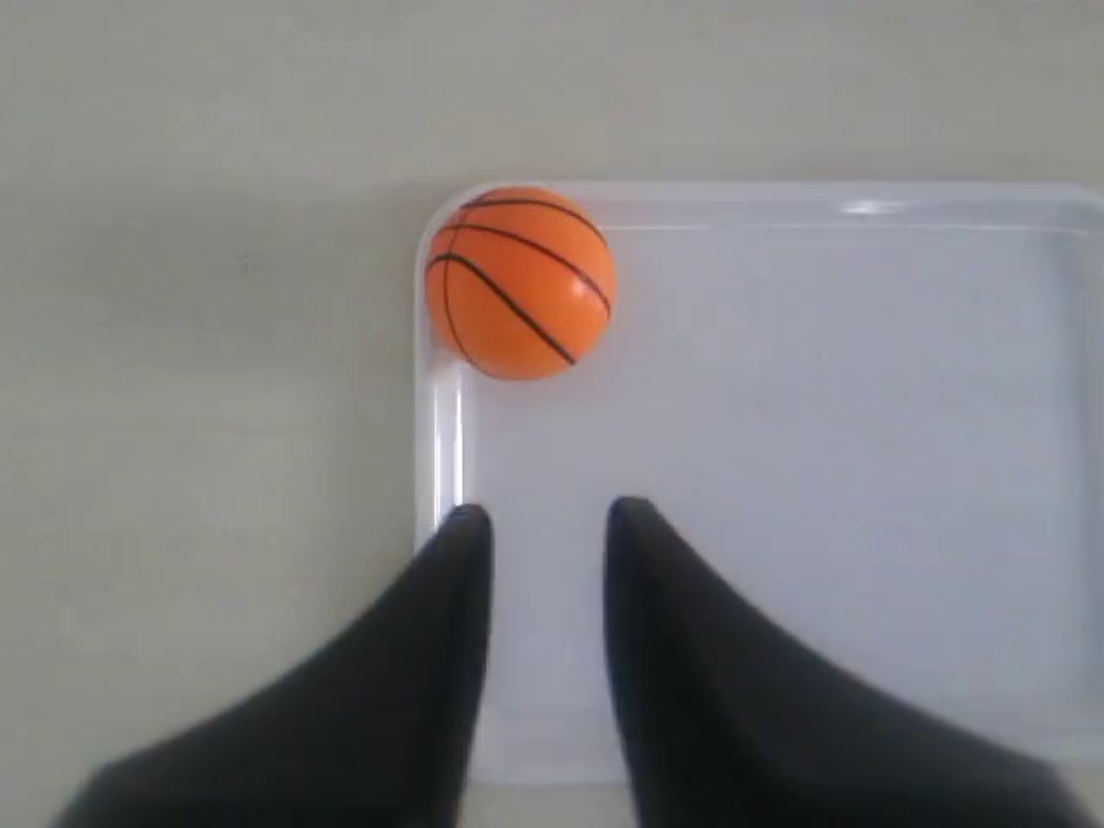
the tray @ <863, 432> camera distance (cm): 30.2
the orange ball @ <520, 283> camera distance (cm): 24.0
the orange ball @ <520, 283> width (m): 0.058
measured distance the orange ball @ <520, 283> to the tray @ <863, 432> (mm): 142
